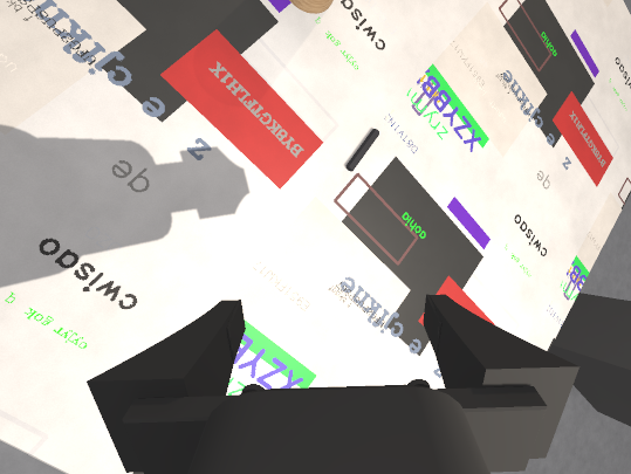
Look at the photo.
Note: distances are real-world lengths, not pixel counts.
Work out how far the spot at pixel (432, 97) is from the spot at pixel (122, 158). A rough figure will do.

11 in

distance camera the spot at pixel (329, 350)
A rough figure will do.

12 in

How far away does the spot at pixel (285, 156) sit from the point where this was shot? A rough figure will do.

11 in

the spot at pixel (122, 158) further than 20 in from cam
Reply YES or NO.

NO

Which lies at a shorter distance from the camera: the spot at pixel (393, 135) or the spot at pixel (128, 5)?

the spot at pixel (128, 5)

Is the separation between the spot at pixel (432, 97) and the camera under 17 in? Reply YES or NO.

YES

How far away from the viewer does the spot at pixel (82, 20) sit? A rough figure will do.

9 in

